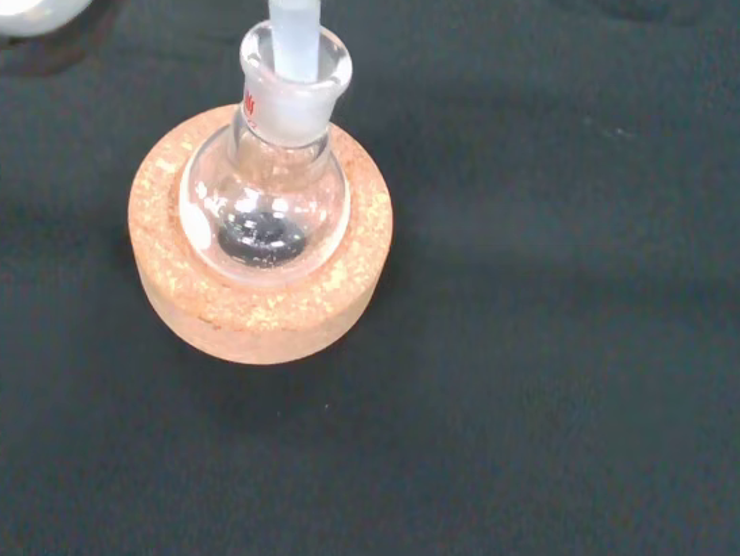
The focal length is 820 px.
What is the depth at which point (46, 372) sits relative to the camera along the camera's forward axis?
0.801 ft

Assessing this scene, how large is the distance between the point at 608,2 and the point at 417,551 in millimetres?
232

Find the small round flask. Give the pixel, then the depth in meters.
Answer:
[269, 184], 0.217 meters

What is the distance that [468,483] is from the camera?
0.823 feet

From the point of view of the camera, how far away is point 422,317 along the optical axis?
0.888ft

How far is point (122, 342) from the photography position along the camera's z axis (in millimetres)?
251

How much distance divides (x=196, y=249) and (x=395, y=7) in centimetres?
14.6

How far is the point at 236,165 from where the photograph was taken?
8.57 inches

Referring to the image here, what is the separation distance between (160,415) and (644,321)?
6.36 inches

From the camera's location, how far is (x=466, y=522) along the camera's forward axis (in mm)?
246

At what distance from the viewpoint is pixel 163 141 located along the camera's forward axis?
0.809 feet

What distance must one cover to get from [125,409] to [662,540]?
16.5cm

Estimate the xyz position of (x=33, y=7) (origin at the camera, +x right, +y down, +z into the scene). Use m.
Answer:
(-0.118, -0.095, 0.289)

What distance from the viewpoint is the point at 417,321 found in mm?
270

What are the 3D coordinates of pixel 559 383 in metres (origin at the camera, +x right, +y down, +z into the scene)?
(0.061, 0.034, 0.269)

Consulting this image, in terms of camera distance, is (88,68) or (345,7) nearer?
(88,68)

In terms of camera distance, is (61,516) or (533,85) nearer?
(61,516)

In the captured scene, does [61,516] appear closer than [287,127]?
No
